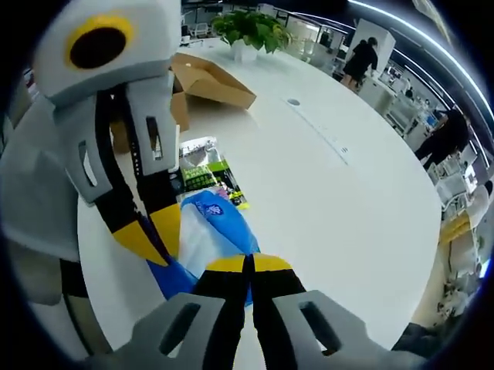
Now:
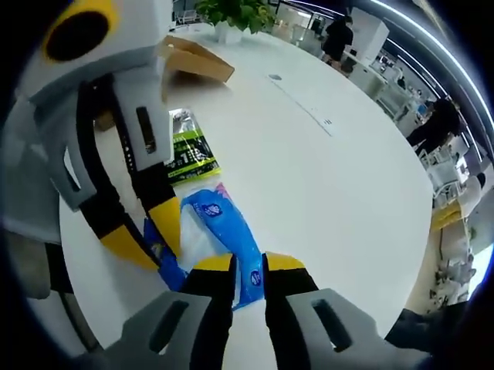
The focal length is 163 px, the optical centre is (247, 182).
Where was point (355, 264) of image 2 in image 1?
[366, 288]
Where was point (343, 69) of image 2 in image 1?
[355, 87]
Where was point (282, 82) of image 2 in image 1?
[301, 107]
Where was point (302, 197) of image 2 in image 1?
[321, 229]
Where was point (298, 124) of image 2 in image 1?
[317, 154]
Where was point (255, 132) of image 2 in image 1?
[278, 165]
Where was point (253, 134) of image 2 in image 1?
[277, 167]
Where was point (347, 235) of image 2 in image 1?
[360, 262]
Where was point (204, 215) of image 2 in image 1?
moved
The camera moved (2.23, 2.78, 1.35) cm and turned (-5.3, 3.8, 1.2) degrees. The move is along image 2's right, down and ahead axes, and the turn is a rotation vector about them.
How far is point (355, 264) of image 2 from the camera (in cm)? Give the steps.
Match in image 1: (366, 288)
Lens distortion: too large to triangulate
Depth: about 18.6 cm
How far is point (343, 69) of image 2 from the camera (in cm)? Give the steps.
Match in image 1: (355, 87)
Lens distortion: too large to triangulate
Depth: about 223.6 cm
